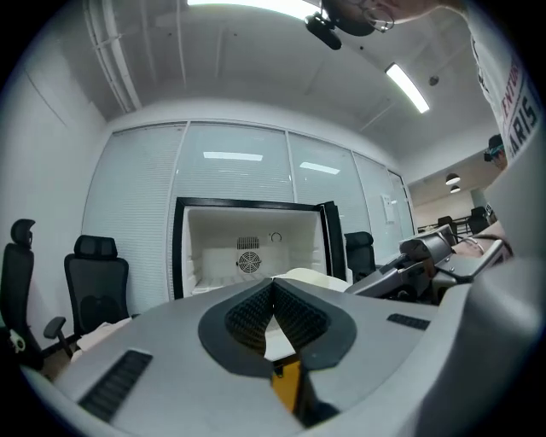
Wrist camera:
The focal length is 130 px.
Seen from the camera, pixel (187, 192) lies at a depth of 88 centimetres.
Comparing pixel (164, 216) and pixel (261, 330), the smaller distance from the camera belongs to pixel (261, 330).
From the lens, pixel (313, 294) is about 7 centimetres away.
Pixel (288, 213) lies at roughly 35 centimetres from the camera.
By my estimate, pixel (307, 148) is 136 centimetres from the camera.
The 3D distance between pixel (164, 216) and pixel (264, 177) comes to 86 centimetres.
